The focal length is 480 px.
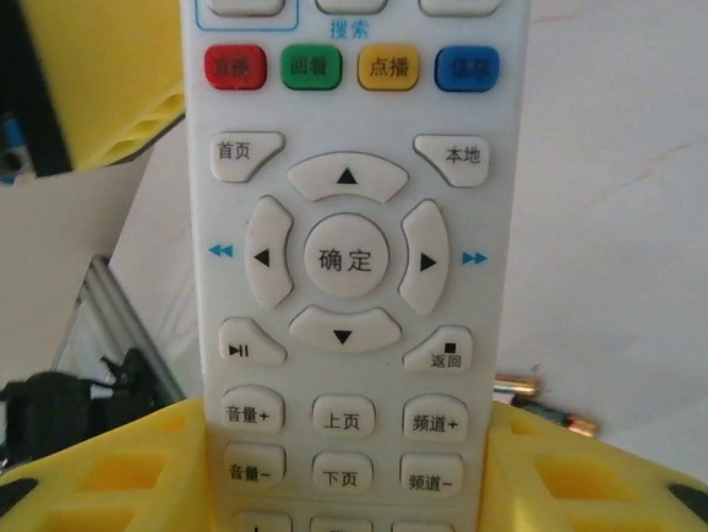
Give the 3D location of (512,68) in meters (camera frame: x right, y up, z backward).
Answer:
(0.021, 0.027, -0.064)

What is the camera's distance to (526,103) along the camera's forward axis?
0.290m

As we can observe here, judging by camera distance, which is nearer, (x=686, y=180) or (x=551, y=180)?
(x=686, y=180)

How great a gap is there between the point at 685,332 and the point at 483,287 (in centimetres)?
20.3

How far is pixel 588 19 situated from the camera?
272mm

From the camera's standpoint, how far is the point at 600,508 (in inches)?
2.36

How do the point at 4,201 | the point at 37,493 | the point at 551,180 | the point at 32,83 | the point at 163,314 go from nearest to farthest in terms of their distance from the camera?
the point at 37,493
the point at 32,83
the point at 551,180
the point at 163,314
the point at 4,201

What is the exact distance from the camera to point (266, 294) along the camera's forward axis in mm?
72

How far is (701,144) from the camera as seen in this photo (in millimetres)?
228

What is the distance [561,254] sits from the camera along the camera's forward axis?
264 millimetres

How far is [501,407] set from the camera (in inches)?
3.50

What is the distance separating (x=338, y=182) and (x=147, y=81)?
0.261 feet

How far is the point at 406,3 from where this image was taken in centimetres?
6.2

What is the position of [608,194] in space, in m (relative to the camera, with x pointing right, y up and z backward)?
(0.133, 0.038, -0.253)

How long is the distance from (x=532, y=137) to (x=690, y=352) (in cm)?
14.0

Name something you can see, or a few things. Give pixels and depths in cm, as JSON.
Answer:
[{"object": "long remote", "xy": [346, 255], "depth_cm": 6.9}]

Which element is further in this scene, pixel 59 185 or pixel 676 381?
pixel 59 185

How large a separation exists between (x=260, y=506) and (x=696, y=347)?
0.717 feet
